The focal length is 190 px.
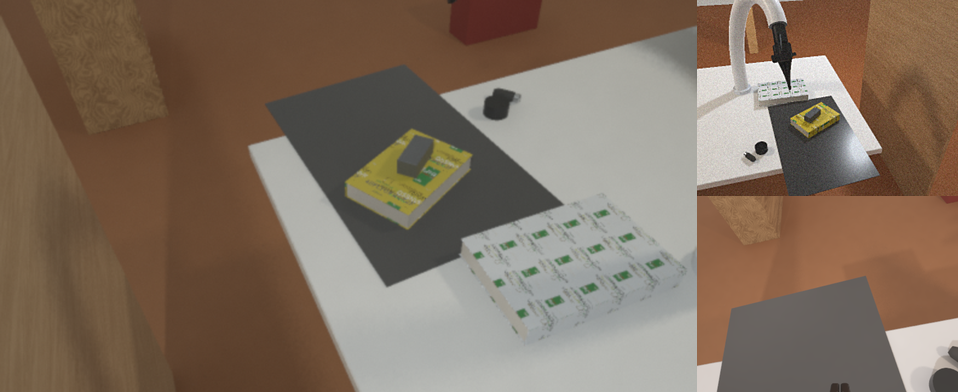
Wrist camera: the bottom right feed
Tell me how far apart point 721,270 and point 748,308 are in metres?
1.23

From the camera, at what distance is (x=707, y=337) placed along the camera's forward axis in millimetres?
1180

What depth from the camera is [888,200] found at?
156.8cm

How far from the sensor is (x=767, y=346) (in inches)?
15.38

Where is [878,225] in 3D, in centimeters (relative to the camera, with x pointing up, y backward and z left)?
(51.8, -142.3, -38.6)

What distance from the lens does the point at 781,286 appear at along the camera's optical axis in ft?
4.21

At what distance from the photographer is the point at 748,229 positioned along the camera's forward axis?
4.882ft

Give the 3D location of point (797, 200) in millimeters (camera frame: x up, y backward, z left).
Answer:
(896, -1845, 289)

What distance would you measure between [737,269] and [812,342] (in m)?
1.29

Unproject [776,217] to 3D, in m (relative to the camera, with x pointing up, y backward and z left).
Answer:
(0.621, -1.577, 0.416)

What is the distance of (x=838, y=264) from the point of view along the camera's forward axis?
1291 mm

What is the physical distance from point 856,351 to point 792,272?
3.465 ft

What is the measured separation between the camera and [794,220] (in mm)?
1677

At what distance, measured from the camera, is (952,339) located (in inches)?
12.80

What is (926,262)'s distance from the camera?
114.8 cm

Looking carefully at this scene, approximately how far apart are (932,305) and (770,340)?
901 mm
